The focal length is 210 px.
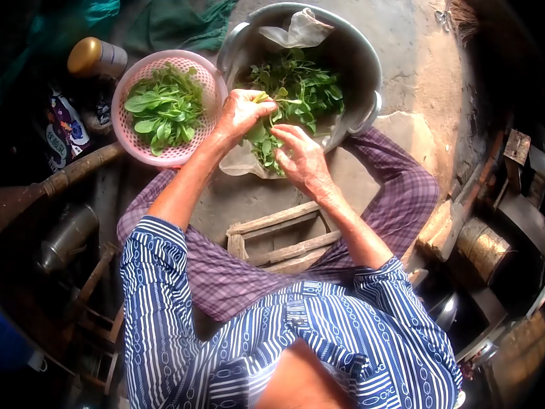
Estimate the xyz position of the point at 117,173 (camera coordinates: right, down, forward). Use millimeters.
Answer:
(-590, -124, 634)

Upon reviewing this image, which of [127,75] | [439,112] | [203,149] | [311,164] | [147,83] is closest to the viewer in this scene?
[203,149]

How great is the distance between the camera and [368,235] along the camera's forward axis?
313 millimetres

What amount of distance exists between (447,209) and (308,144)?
44.92 inches

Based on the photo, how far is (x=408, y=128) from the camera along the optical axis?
2.290 feet

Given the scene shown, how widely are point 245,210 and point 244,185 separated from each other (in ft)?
0.327

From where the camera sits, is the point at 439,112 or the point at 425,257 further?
the point at 425,257

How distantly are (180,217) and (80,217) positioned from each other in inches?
31.09

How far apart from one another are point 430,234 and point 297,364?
1.160 m

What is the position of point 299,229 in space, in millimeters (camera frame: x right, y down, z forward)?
(111, 103, 845)

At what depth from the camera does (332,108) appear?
55.5cm

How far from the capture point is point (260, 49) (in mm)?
441

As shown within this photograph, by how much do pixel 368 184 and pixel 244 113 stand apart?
2.278 ft

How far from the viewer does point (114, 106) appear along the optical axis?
39.3 cm

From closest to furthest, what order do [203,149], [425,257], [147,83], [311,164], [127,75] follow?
[203,149] → [311,164] → [127,75] → [147,83] → [425,257]

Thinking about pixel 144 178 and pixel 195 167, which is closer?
pixel 195 167

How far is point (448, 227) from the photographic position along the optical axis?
895 millimetres

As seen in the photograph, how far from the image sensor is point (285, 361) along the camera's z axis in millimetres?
183

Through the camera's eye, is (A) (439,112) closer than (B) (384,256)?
No

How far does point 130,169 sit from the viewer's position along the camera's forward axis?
669mm

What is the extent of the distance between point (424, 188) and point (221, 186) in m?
0.607

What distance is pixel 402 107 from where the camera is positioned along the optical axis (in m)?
0.672

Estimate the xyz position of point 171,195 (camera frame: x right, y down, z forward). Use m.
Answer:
(-0.130, -0.013, 0.249)
